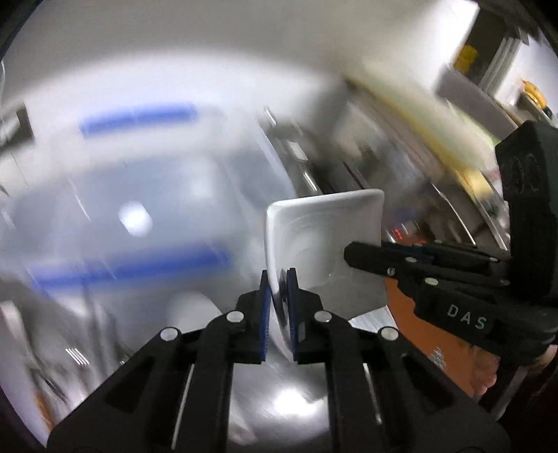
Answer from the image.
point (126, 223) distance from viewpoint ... 30.6 cm
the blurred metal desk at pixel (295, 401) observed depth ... 22.2 cm
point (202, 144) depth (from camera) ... 40.9 cm
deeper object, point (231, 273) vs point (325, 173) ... Point (325, 173)
